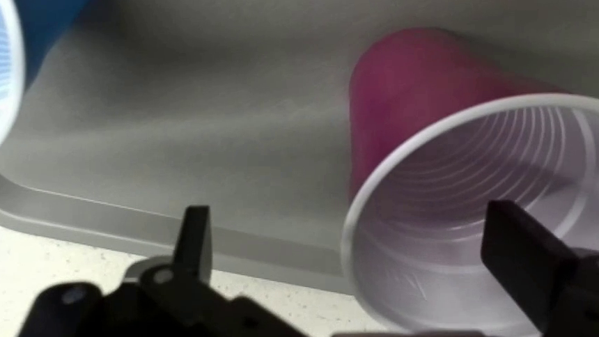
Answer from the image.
Operator: Taking depth into account, what's the distance between the point at (x=111, y=150) and the point at (x=524, y=232)?
Robot: 202 mm
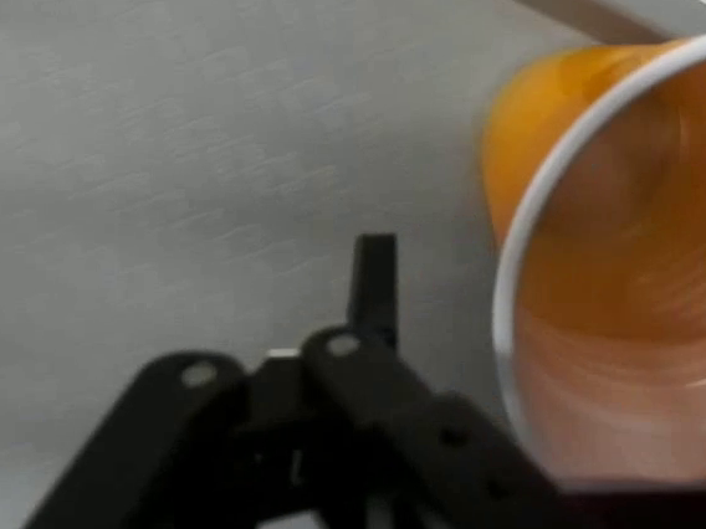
Operator: Taking depth into account, what's the distance between the point at (x=101, y=333) and the point at (x=572, y=280)?
Robot: 135 mm
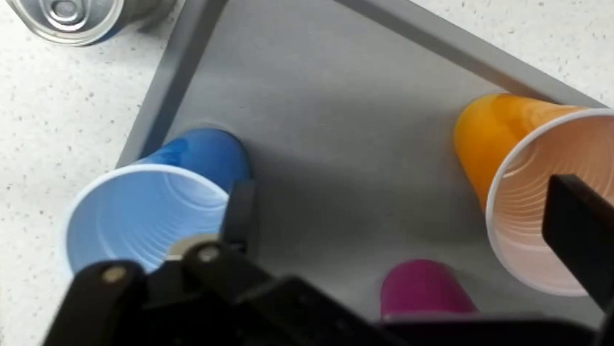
Operator: Taking depth into account, what's the distance between the point at (x=450, y=136) and the point at (x=573, y=3)?
Robot: 111 mm
